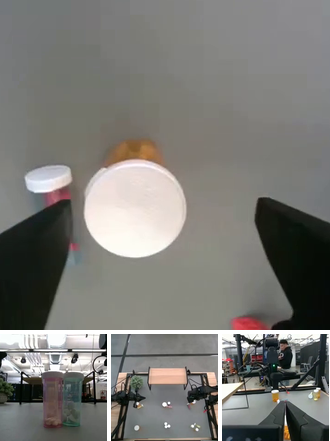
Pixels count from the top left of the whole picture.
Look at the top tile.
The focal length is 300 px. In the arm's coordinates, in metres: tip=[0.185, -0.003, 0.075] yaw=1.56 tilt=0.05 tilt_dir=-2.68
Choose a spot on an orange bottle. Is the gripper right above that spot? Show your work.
Orange bottle: pixel (133, 205)
Where the gripper would land: (167, 192)
Offset right in the picture ≈ -0.014 m
Offset up in the picture ≈ -0.006 m
Picture right, in the arm's axes = (cos(yaw), sin(yaw)) = (cos(1.56), sin(1.56)) = (0.011, 1.000)
Picture up, in the arm's axes = (-sin(yaw), cos(yaw)) = (-1.000, 0.011)
Move = offset right × picture right + offset up × picture up = -0.014 × (0.011, 1.000) + (-0.006) × (-1.000, 0.011) = (0.006, -0.014) m
Target = tip + move = (0.185, -0.003) + (0.006, -0.014) = (0.191, -0.017) m
Length of the move = √(0.006² + (-0.014)²) = 0.015 m
Lined up (within 0.02 m)? 0.015 < 0.02, so yes
